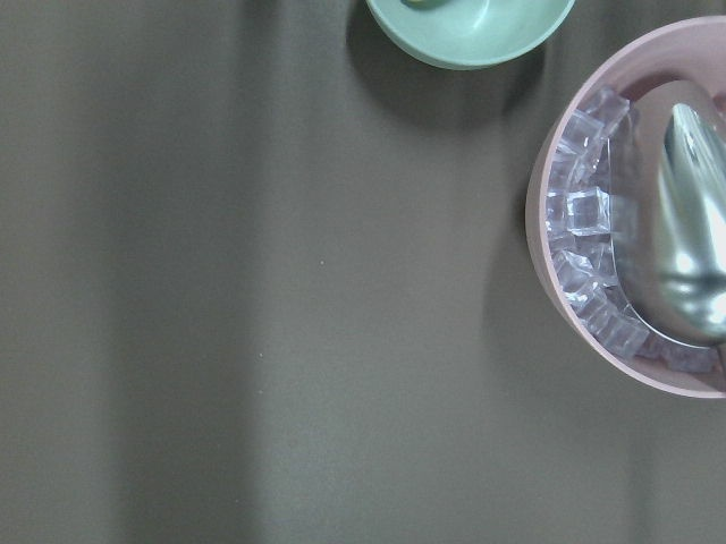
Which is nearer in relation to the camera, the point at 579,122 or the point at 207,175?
the point at 579,122

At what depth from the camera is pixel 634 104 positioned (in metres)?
0.302

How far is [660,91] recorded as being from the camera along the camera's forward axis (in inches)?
11.65

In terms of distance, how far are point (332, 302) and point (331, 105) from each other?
0.130 metres

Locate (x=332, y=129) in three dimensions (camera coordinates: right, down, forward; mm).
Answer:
(-21, -93, 347)

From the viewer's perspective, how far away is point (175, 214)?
342mm

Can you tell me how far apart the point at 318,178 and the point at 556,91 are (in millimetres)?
172

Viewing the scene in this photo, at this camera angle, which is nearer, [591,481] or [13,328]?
[13,328]

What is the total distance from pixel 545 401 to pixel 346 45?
277 mm

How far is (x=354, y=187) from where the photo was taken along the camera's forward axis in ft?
1.147

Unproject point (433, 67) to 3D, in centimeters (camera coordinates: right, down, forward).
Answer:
(4.6, -13.5, 35.0)

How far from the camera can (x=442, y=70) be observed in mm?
350

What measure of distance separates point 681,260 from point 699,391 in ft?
0.227

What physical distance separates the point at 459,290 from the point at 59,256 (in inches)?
10.37

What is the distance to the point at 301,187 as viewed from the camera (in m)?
0.347

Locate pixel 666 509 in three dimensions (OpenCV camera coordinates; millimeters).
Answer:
(217, 172, 375)

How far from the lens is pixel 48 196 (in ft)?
1.103

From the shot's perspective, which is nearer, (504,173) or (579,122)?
(579,122)

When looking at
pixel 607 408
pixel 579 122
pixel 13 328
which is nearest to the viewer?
pixel 579 122

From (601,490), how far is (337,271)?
24.3 centimetres

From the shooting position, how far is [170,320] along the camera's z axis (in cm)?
34.5

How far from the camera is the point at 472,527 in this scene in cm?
36.5

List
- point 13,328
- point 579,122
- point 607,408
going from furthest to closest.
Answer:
1. point 607,408
2. point 13,328
3. point 579,122
